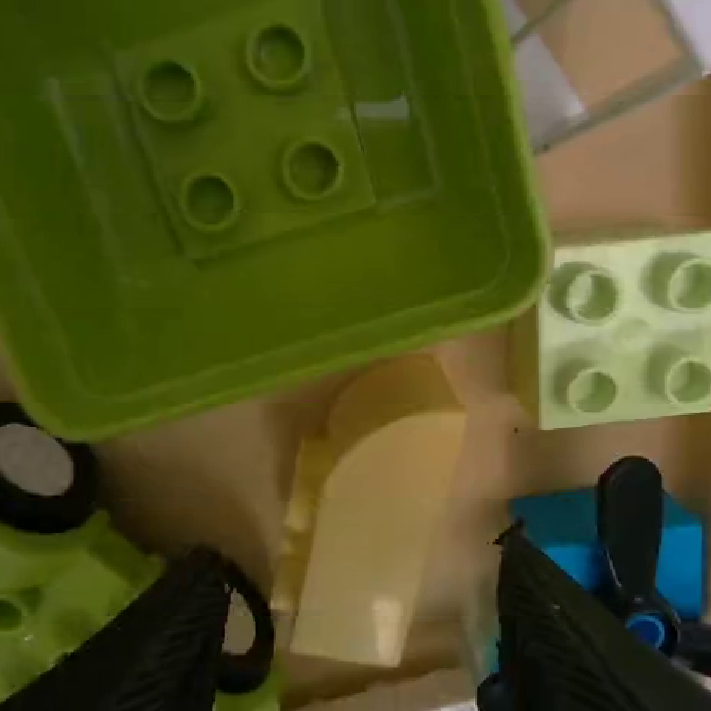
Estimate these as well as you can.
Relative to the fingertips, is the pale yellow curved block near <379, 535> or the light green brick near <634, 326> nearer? the pale yellow curved block
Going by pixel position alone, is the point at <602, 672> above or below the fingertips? below
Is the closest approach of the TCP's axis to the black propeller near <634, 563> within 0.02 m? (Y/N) N
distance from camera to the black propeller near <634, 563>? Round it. 0.10 m
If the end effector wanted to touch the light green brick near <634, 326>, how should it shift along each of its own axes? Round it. right: 0.05 m, up: 0.04 m, forward: 0.02 m
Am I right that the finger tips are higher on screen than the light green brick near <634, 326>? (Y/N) N
